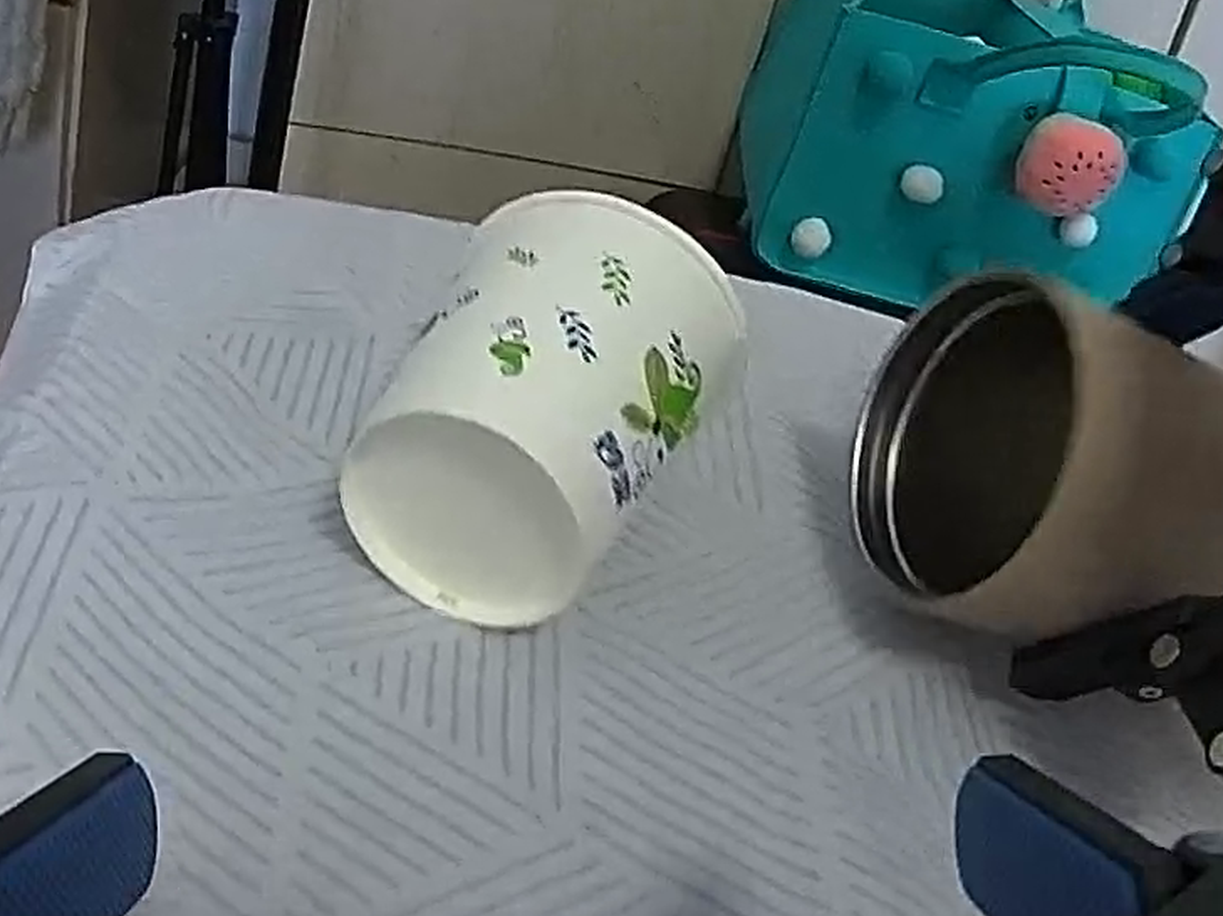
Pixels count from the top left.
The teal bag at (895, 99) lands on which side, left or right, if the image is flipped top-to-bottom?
right
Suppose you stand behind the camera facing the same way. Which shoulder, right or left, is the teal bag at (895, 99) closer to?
right
